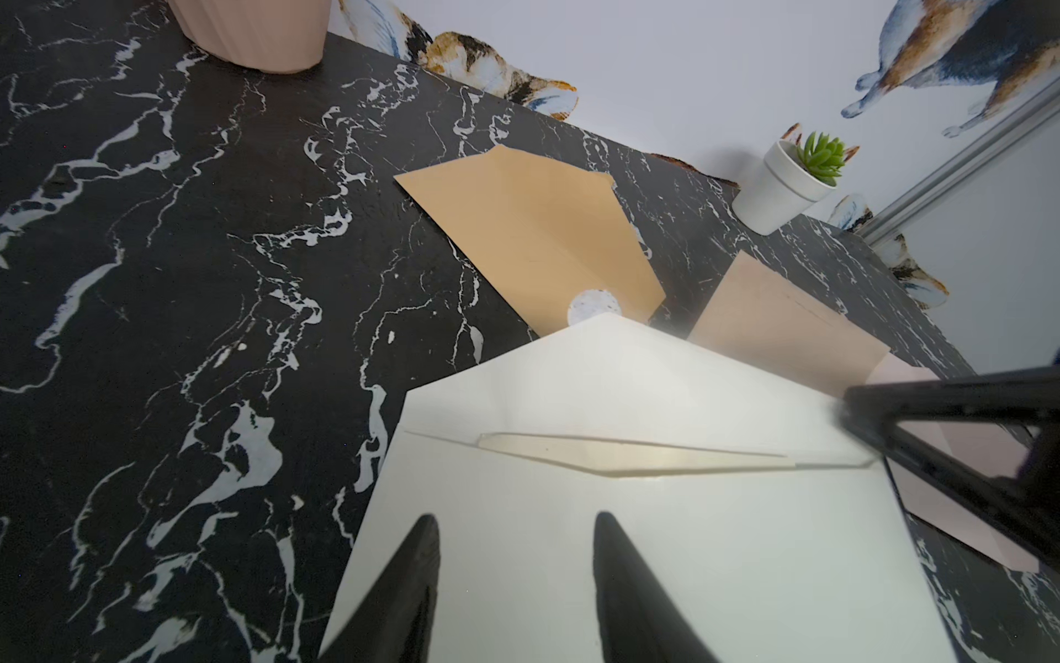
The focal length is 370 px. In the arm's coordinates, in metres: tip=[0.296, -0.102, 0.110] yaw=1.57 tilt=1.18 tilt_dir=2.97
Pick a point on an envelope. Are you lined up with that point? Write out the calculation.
Envelope: at (528, 212)
Spot straight below the gripper: (435, 580)
Error right in the image ≈ 0.047 m
Error up in the image ≈ 0.265 m
Image right, in the arm's axes = (cos(yaw), sin(yaw)) = (cos(1.57), sin(1.57)) = (0.001, 1.000)
Image up, in the arm's axes = (-sin(yaw), cos(yaw)) = (-1.000, 0.001)
Move = error right × image right + error up × image up = 0.047 × (0.001, 1.000) + 0.265 × (-1.000, 0.001) = (-0.265, 0.047) m
New position = tip + move = (0.296, -0.102) + (-0.265, 0.047) = (0.031, -0.055) m
Distance to move = √((-0.265)² + 0.047²) = 0.269 m
Lined up (within 0.02 m)? 0.269 ≥ 0.02, so no
